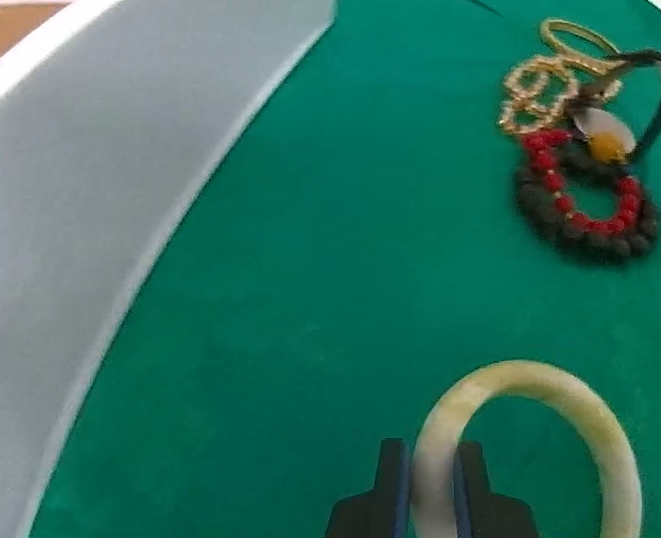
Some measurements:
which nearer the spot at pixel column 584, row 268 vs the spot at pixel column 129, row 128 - the spot at pixel column 129, row 128
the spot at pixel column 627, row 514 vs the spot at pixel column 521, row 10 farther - the spot at pixel column 521, row 10
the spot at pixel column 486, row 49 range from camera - 29.7 centimetres
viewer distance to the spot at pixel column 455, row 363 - 16.5 centimetres
